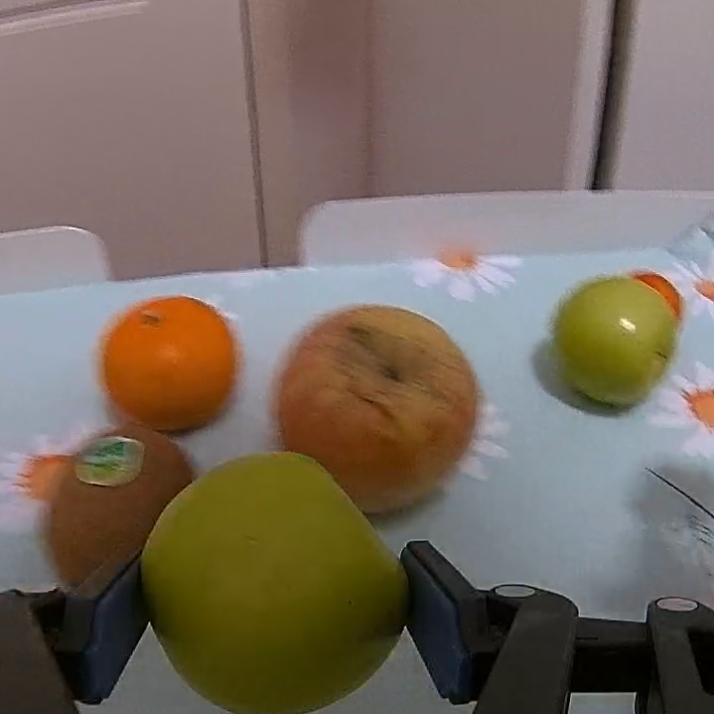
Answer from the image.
Turning the photo upside down by flipping it top to bottom, on which side would the large round orange seen at <167, 357> appear, right or left?
left
If the items were listed from top to bottom as they appear in the image, would the smooth yellow-green pear-shaped fruit seen at <277, 599> come before the large round orange seen at <167, 357>?
no
Suppose a straight sweep across the picture passes the large round orange seen at <167, 357> and then the smooth yellow-green pear-shaped fruit seen at <277, 599>. Does it end on the left or right side?
right
